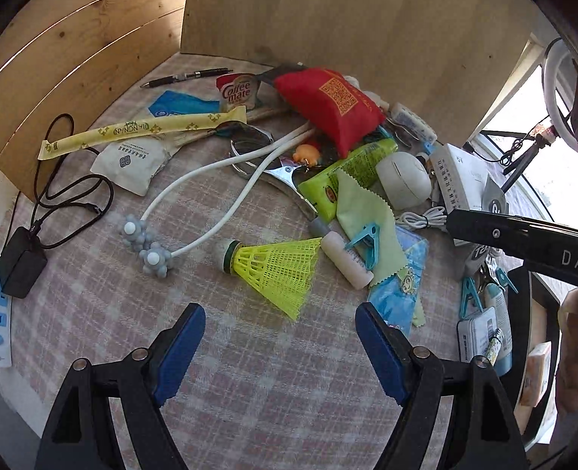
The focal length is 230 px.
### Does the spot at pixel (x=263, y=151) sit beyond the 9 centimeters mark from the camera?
yes

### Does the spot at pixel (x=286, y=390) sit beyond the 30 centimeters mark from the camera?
no

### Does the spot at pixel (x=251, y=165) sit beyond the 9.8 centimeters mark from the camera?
yes

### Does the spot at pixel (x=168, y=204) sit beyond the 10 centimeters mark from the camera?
yes

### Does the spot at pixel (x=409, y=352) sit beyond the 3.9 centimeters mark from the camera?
yes

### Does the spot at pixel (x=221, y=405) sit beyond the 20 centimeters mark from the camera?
no

